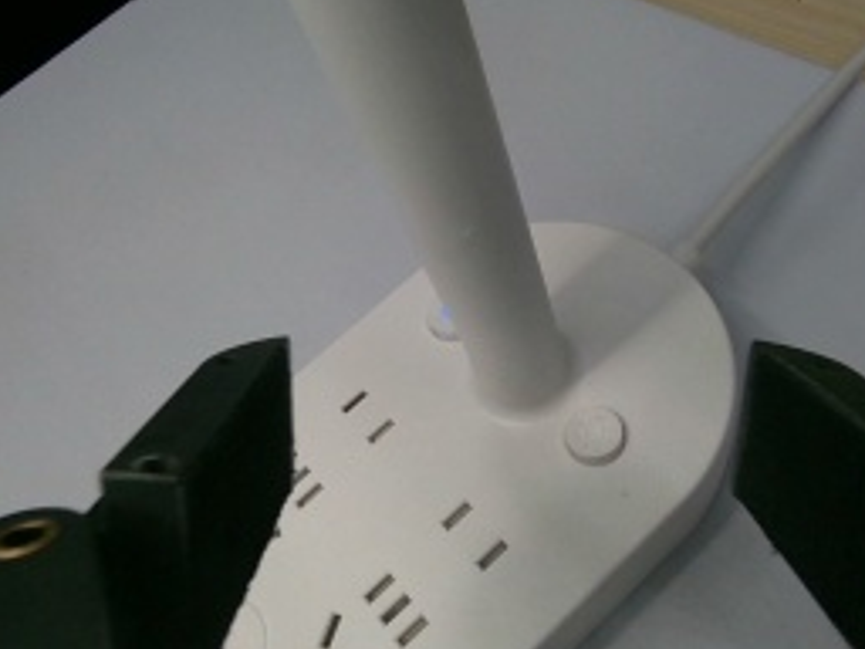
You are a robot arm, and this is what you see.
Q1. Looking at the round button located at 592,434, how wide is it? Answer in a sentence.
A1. The width of the round button located at 592,434 is 1.4 cm.

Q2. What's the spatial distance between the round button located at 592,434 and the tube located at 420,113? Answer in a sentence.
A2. Going straight from the round button located at 592,434 to the tube located at 420,113 covers 9.3 cm.

